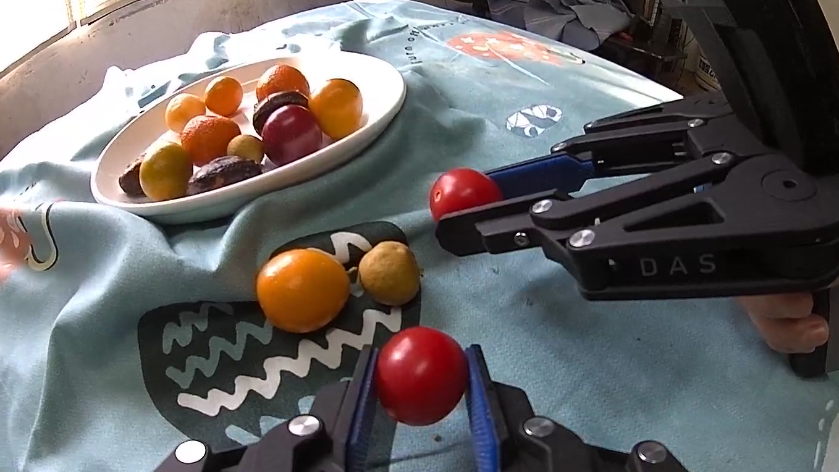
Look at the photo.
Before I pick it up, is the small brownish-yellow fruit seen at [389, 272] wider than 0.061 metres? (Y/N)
N.
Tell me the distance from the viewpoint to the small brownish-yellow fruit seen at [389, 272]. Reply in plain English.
The small brownish-yellow fruit seen at [389, 272] is at a depth of 0.16 metres.
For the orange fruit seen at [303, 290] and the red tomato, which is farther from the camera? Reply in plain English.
Comparing the red tomato and the orange fruit seen at [303, 290], the more distant object is the orange fruit.
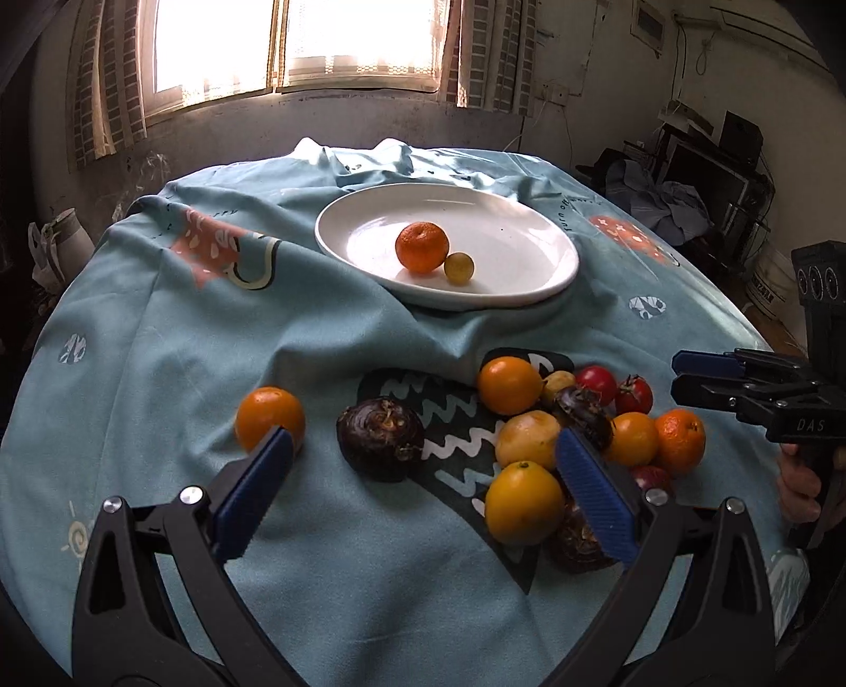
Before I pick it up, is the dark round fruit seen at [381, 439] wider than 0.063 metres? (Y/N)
N.
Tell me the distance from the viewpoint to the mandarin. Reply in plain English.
The mandarin is at a depth of 0.26 metres.
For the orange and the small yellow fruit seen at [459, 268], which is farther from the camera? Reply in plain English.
Comparing the small yellow fruit seen at [459, 268] and the orange, the more distant object is the small yellow fruit.
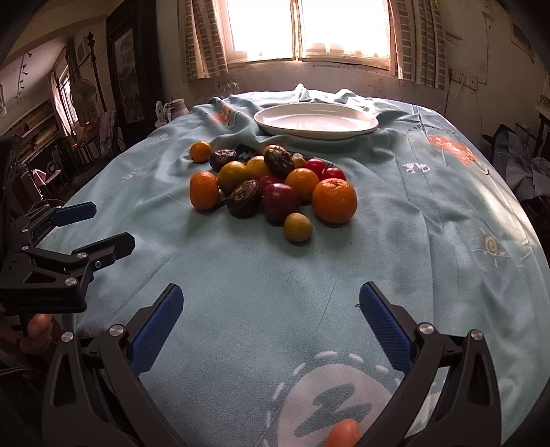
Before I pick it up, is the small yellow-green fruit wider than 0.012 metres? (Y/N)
Y.
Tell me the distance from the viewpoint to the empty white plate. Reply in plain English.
The empty white plate is at a depth of 0.42 metres.
